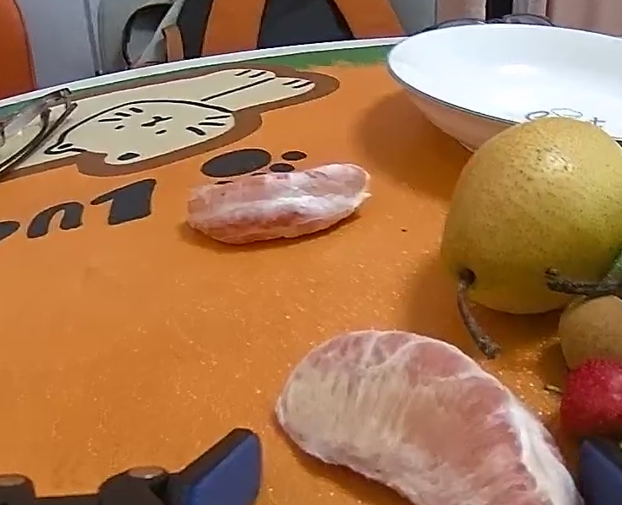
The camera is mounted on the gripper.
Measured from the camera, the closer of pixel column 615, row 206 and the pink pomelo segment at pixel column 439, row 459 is the pink pomelo segment at pixel column 439, row 459.
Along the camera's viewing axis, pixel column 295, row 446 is 16.5 cm out.
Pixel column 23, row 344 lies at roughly 21.2 cm from the camera.
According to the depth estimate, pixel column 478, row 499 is 12.9 cm from the camera.
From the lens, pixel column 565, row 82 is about 36.9 cm away.
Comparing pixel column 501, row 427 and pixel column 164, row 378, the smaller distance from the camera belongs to pixel column 501, row 427.
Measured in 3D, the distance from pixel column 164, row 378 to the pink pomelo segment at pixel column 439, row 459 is 9.4 cm.
